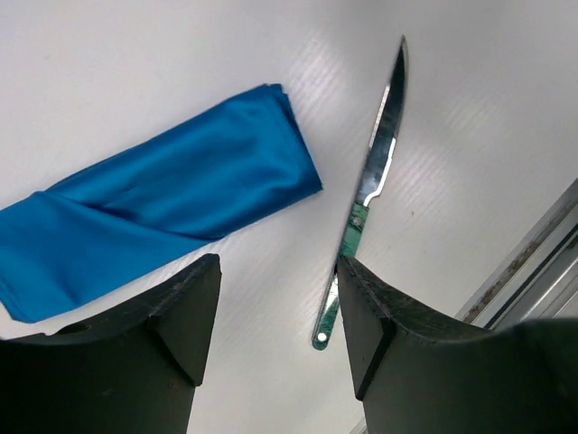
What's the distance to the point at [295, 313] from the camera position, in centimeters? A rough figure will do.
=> Estimated at 27 cm.
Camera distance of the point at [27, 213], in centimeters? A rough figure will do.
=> That's 25 cm.
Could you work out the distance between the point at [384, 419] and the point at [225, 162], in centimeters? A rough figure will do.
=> Looks like 20 cm.
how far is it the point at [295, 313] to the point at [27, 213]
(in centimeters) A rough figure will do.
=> Close to 21 cm.
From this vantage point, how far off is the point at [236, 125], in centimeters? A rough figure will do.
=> 24 cm, roughly.
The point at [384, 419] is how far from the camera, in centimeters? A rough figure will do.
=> It's about 8 cm away.
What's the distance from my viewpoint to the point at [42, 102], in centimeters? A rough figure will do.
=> Depth: 26 cm.
